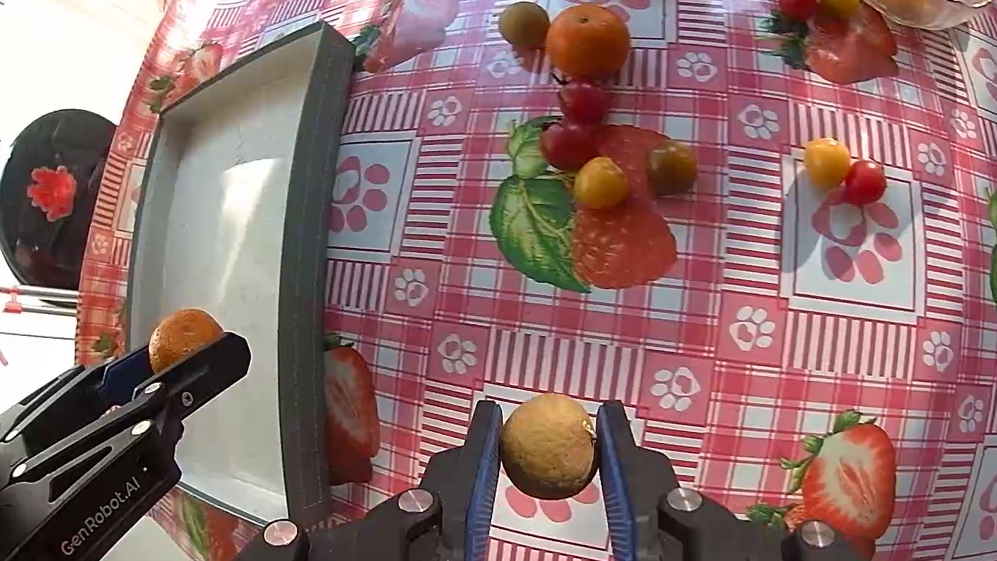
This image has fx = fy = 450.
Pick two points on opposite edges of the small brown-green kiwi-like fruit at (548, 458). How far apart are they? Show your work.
True span ≈ 2.7 cm
Opposite edges: (548, 393), (548, 499)
Apparent span = 499 - 393 = 106 px
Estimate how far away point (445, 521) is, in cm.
7.3
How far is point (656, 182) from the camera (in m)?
0.177
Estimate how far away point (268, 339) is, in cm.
23.2
